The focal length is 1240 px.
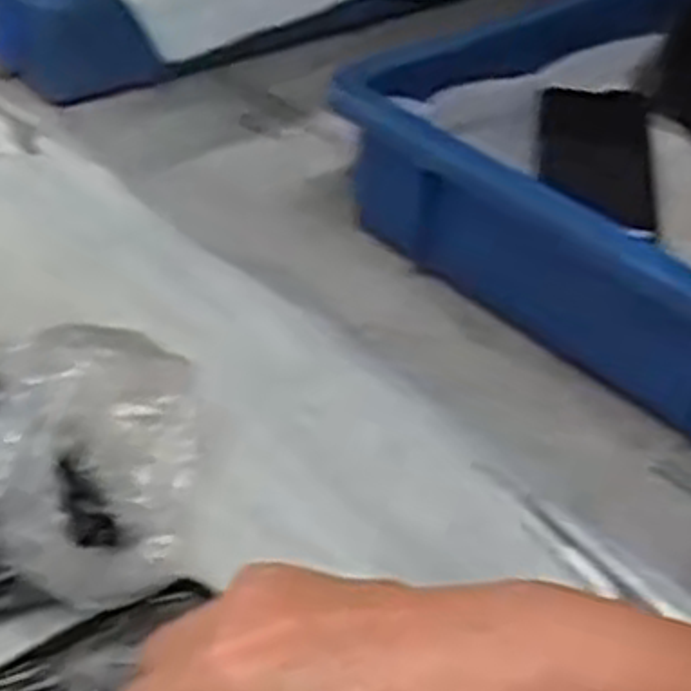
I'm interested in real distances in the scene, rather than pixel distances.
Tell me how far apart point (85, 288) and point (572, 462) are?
0.210 m

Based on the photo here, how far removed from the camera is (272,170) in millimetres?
643

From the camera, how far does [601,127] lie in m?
0.625

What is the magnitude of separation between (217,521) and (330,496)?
1.72 inches

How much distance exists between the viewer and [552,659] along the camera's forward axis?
0.311 m

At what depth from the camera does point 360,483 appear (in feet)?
1.493

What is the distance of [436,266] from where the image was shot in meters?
0.566

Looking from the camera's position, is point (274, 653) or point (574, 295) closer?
point (274, 653)

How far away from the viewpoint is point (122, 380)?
0.439 metres

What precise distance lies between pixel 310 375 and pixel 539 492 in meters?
0.099

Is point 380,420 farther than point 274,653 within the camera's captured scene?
Yes

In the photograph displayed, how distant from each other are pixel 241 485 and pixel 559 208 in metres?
0.165

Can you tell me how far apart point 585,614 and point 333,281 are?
0.870 ft

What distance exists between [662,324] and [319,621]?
0.697 feet

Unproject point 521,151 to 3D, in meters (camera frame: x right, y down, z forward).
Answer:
(0.087, -0.096, 0.625)

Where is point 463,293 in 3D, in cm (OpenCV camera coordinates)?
(5.3, -2.3, 56.7)

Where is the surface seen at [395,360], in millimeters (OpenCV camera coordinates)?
(20, 7, 522)

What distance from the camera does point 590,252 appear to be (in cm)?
48.0

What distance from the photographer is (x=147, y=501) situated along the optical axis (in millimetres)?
421

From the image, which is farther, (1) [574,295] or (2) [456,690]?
(1) [574,295]

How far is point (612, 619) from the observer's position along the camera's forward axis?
324 millimetres
